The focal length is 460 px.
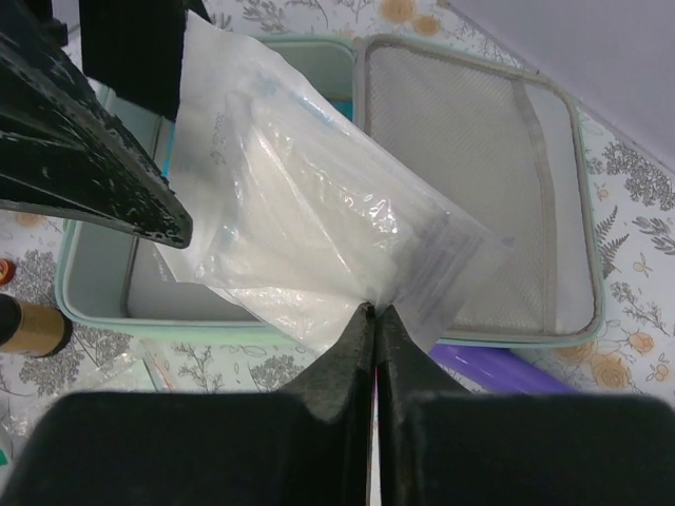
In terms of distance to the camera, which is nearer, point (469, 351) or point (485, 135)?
point (469, 351)

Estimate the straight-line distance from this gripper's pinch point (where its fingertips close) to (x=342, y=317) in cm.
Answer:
1.2

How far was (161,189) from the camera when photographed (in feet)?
0.43

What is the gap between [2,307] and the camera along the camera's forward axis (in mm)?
370

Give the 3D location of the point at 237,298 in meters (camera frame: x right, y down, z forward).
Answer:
(-0.033, 0.015, 0.156)

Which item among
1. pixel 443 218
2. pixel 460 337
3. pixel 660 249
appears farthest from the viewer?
pixel 660 249

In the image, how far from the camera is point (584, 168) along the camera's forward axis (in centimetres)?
39.8

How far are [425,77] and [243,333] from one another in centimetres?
25.1

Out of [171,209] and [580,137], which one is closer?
[171,209]

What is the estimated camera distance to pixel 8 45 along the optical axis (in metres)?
0.11

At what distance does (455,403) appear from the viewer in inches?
1.29

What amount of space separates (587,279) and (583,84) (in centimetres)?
19.6

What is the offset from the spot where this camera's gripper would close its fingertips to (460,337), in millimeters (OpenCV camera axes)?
(75, 40, 169)

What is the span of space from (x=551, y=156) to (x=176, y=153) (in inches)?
13.07

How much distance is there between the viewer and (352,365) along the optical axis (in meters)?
0.09

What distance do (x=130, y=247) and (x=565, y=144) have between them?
407 mm

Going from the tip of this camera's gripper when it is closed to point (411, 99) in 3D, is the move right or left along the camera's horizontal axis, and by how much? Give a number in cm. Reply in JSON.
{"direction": "right", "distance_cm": 4.8}

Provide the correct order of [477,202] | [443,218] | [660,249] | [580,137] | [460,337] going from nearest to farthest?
[443,218] → [460,337] → [477,202] → [660,249] → [580,137]

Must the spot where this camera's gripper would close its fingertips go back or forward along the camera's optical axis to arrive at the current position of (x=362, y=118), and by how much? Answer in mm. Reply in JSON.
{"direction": "forward", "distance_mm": 199}

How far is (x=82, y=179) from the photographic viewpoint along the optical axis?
130 millimetres

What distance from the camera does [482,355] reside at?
332mm

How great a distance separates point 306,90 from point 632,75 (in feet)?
1.23

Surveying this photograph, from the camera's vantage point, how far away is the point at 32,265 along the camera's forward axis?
0.46 metres

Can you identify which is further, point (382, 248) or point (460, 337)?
point (460, 337)

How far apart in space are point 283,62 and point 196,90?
25 mm

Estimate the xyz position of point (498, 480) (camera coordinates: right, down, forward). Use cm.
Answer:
(1.1, 1.5, 2.9)

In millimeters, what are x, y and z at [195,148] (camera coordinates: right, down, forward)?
(-40, -30, 134)
